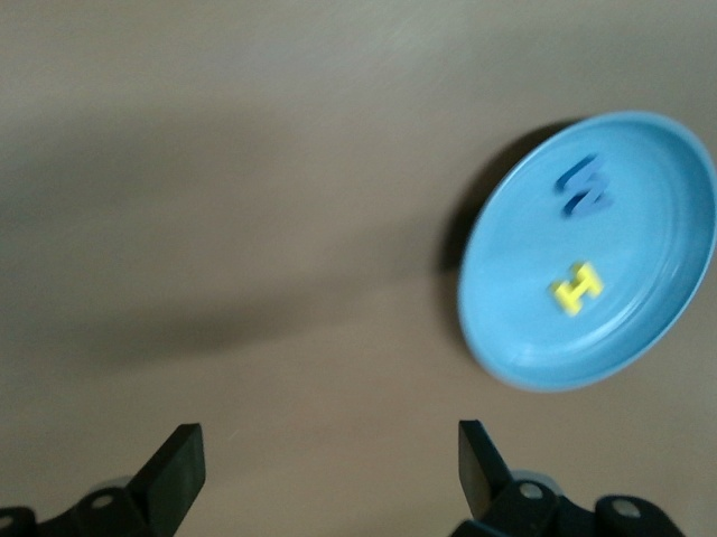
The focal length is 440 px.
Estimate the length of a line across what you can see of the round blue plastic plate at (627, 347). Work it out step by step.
Physical size: about 20.0 cm
Edges: (478, 361), (698, 141)
Size in pixels = sqrt((698 - 478)^2 + (361 - 141)^2) = 311 px
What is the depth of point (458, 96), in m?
0.256
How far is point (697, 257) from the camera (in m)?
0.316
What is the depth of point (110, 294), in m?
0.253
